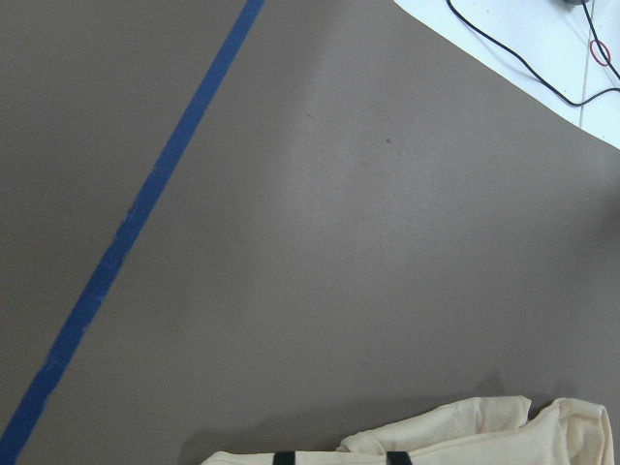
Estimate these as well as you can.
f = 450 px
> From the camera's viewpoint, is the point at (110, 99) closer in than the point at (91, 356)? Yes or no?
No
> Tell me the distance from the viewpoint to the point at (605, 109).
Approximately 59.9 cm
> how far away is the point at (285, 262) from the camera in this shot
Approximately 26.0 cm
> Which is closest to the camera between the point at (276, 17) and the point at (90, 161)?
The point at (90, 161)
> So how far away from us is the point at (40, 289) in this picture?
Approximately 20.9 cm
